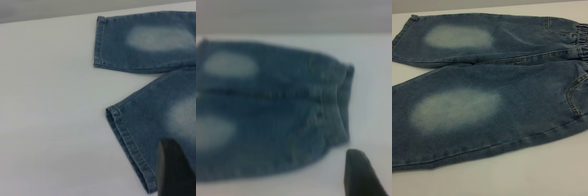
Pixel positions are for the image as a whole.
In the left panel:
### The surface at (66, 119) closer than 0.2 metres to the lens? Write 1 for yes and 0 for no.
0

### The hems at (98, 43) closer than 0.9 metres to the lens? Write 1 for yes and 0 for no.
1

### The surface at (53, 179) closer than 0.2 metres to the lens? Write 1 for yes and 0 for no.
0

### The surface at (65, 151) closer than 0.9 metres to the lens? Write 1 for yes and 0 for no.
1

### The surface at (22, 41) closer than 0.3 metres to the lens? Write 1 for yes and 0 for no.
0

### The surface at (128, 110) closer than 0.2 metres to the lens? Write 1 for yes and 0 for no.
0

